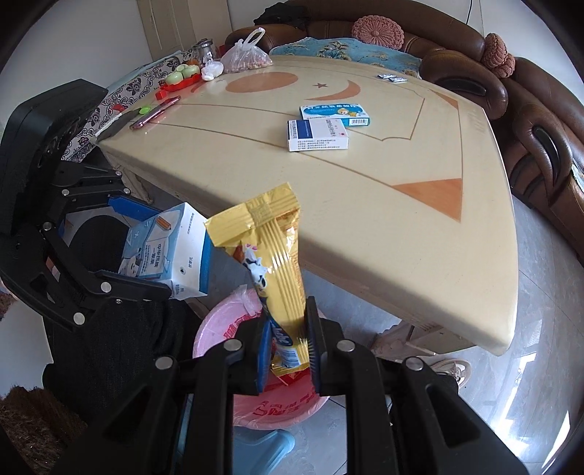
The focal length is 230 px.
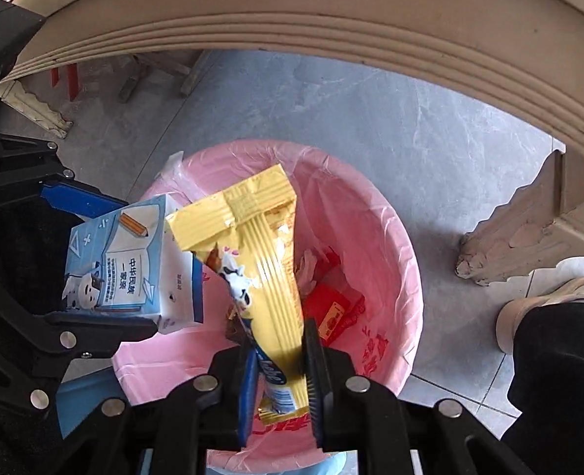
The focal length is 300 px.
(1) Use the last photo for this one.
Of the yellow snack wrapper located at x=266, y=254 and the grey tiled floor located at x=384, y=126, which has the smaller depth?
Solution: the yellow snack wrapper
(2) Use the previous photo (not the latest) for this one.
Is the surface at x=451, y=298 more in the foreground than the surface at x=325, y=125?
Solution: yes
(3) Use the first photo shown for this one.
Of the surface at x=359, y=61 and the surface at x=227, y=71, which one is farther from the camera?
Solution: the surface at x=359, y=61
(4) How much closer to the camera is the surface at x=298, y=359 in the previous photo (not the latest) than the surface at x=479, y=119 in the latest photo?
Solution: 35.2 cm
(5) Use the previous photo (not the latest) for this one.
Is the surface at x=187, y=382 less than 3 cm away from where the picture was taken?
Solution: no
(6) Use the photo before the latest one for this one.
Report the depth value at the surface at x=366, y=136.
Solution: 31.1 cm
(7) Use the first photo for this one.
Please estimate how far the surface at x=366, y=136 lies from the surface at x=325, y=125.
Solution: 7.2 cm
